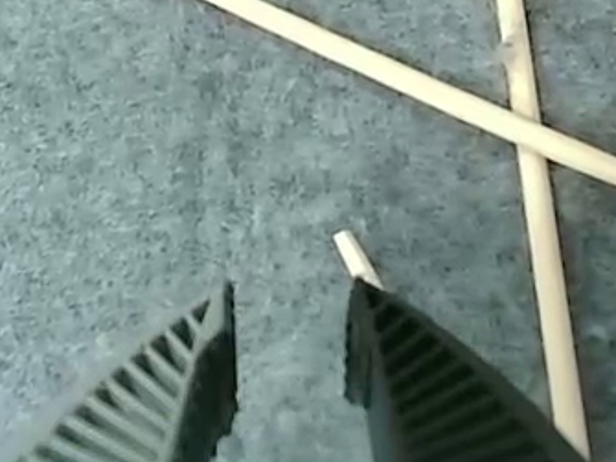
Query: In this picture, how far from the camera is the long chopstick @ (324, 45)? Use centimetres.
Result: About 18.3 cm.
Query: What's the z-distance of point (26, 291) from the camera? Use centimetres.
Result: Somewhere near 19.4 cm.
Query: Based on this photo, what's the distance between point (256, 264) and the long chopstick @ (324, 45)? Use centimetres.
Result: Somewhere around 5.1 cm.
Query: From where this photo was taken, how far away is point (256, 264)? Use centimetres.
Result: 18.4 cm from the camera.
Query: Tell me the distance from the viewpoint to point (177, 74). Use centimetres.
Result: It's roughly 19.4 cm from the lens.
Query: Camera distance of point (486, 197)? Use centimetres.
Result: Somewhere near 17.6 cm.
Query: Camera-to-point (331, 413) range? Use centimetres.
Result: It's roughly 17.5 cm from the lens.
